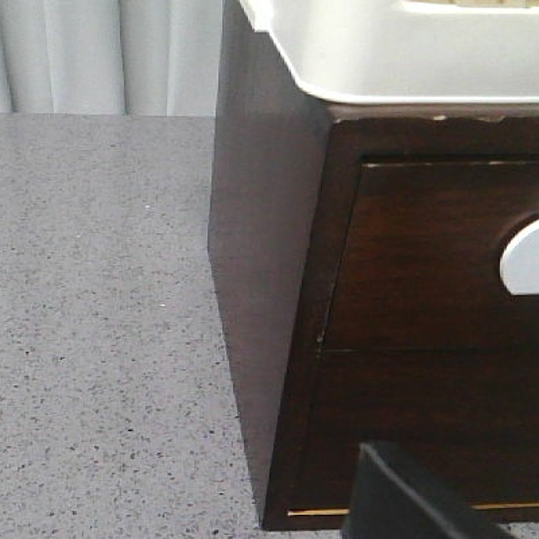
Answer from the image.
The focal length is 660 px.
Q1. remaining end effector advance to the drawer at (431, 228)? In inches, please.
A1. 4.5

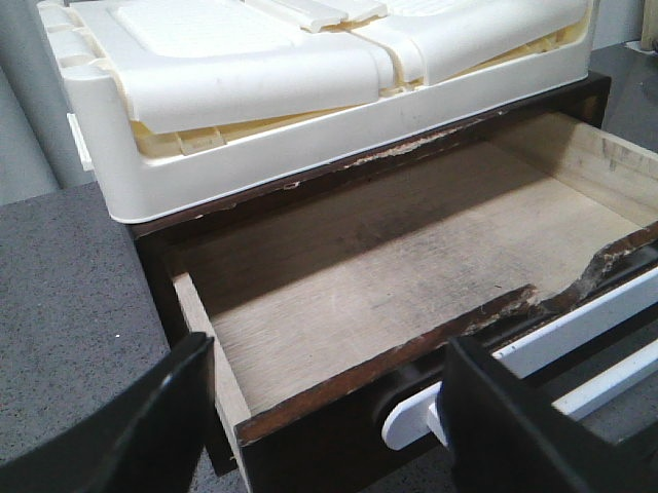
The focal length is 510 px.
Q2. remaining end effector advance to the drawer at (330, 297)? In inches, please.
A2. 7.3

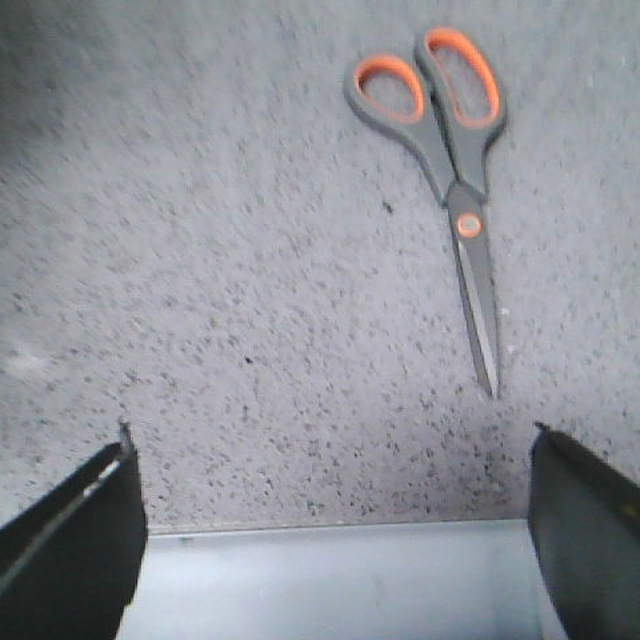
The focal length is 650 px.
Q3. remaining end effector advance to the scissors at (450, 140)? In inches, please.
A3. 8.9

